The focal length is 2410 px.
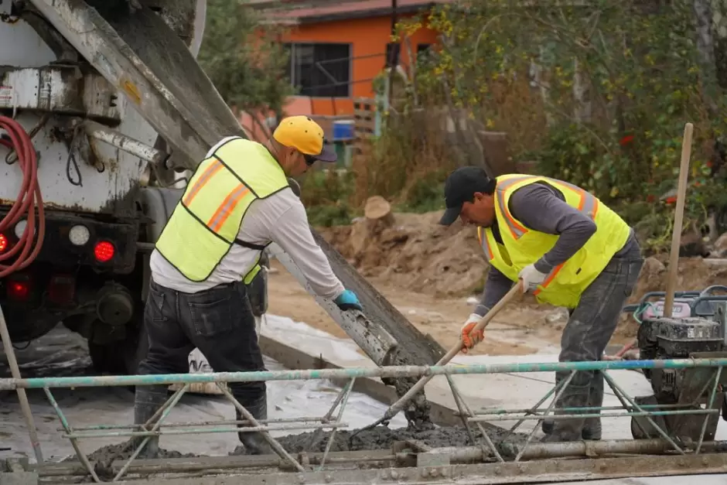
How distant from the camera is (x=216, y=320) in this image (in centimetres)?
1031

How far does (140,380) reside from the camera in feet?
30.3

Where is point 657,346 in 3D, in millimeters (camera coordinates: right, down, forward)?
(1362, 485, 11172)

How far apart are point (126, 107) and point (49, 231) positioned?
3.46ft

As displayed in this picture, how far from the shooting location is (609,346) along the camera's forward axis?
19.3m

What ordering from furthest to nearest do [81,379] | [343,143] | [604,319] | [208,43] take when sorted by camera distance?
[343,143] > [208,43] > [604,319] > [81,379]

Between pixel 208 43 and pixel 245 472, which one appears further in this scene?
pixel 208 43

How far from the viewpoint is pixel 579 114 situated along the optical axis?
27.6 metres

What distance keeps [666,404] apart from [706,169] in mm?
11156

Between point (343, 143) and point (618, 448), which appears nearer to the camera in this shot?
point (618, 448)

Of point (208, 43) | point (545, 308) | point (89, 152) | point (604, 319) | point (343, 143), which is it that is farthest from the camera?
point (343, 143)

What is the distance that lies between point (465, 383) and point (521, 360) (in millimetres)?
1037

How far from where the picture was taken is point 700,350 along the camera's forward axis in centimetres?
1081

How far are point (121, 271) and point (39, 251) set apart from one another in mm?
802

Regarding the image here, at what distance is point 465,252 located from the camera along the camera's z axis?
26453mm

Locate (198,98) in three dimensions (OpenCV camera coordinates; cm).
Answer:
(-90, -78, 1309)

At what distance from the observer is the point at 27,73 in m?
12.7

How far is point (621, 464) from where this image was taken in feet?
33.6

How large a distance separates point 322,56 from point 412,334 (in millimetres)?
38835

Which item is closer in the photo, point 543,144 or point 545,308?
point 545,308

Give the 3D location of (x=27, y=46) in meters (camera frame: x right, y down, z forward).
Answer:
(-1.81, -1.06, 12.98)

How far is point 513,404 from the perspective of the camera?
14.1 metres

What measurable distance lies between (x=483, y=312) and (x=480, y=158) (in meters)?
19.4
